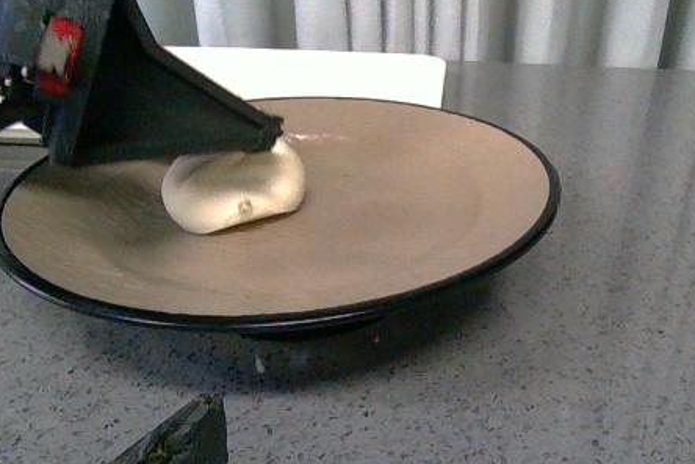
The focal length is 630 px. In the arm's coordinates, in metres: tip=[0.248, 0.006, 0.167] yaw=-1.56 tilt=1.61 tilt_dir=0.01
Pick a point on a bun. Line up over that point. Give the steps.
Bun: pixel (237, 190)
Spot straight below the gripper: below the image
Offset right in the image ≈ -0.081 m
Offset up in the image ≈ 0.163 m
Image right, in the arm's axes = (cos(yaw), sin(yaw)) = (cos(-1.56), sin(-1.56)) = (0.011, -1.000)
Image up, in the arm's axes = (-sin(yaw), cos(yaw)) = (1.000, 0.011)
Move = offset right * image right + offset up * image up = -0.081 * (0.011, -1.000) + 0.163 * (1.000, 0.011) = (0.162, 0.083) m
Goal = tip + move = (0.248, 0.006) + (0.162, 0.083) = (0.410, 0.089) m
Distance to move = sqrt(0.162^2 + 0.083^2) = 0.182 m
Lined up to begin with (within 0.02 m)? 0.182 >= 0.02, so no
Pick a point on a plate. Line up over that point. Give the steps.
Plate: pixel (547, 193)
Spot straight below the gripper: below the image
Offset right in the image ≈ 0.042 m
Offset up in the image ≈ 0.148 m
Image right, in the arm's axes = (cos(yaw), sin(yaw)) = (cos(-1.56), sin(-1.56)) = (0.011, -1.000)
Image up, in the arm's axes = (-sin(yaw), cos(yaw)) = (1.000, 0.011)
Move = offset right * image right + offset up * image up = 0.042 * (0.011, -1.000) + 0.148 * (1.000, 0.011) = (0.148, -0.040) m
Goal = tip + move = (0.248, 0.006) + (0.148, -0.040) = (0.396, -0.034) m
Distance to move = sqrt(0.148^2 + (-0.040)^2) = 0.153 m
Lined up to begin with (within 0.02 m)? 0.153 >= 0.02, so no
